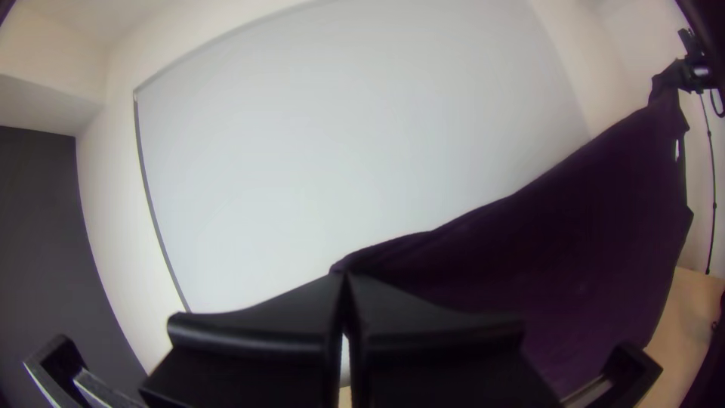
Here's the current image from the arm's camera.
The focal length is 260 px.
**Question:** Quick one: depth of point x=522, y=162?
**Answer:** Roughly 77.7 cm from the viewpoint.

**Question:** Can you tell how far point x=148, y=93 is from the camera?
**Answer:** I'd estimate 81.2 cm.

**Question:** Where along the depth axis is point x=181, y=193, counting from the camera?
**Answer:** About 82.4 cm.

**Question:** I want to know how far point x=472, y=29 is from point x=181, y=193.
**Answer:** The distance is about 127.5 cm.

**Question:** Check whether the distance from the camera to point x=184, y=38 exceeds 40 cm. Yes or no?
**Answer:** Yes

**Question:** How far apart, point to point, are point x=148, y=93 and point x=522, y=162?
**Answer:** I'd say 154.1 cm.

**Question:** Can you tell how far point x=472, y=29 is from the camera?
**Answer:** It's about 74.7 cm away.

